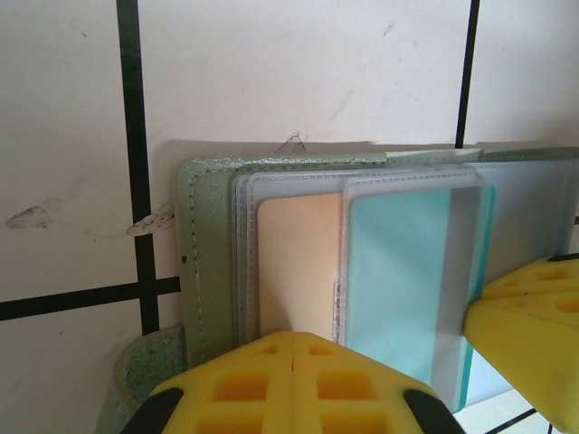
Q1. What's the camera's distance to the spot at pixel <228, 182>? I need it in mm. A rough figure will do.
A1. 81 millimetres

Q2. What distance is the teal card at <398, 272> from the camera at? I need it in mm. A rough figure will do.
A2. 106 millimetres

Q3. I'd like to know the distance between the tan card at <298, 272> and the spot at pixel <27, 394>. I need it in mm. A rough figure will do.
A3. 65 millimetres

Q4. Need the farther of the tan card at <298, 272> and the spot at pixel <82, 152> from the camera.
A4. the tan card at <298, 272>

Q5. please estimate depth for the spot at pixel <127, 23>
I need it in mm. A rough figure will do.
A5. 70 millimetres

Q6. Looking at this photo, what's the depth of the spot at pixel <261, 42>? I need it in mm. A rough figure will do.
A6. 83 millimetres

